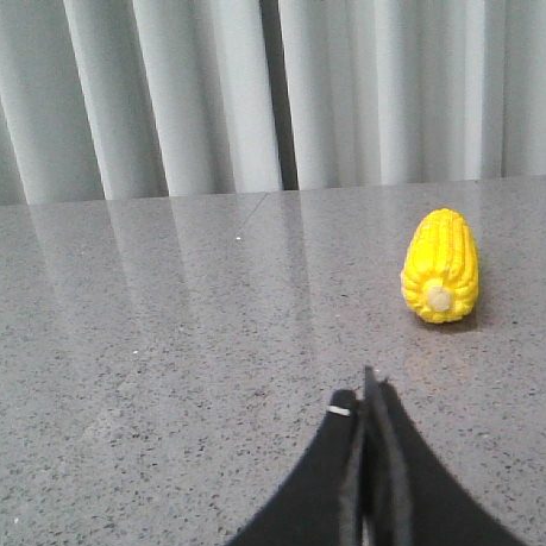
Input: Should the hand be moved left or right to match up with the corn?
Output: Right.
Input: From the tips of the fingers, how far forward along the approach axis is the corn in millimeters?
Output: Roughly 237 millimeters.
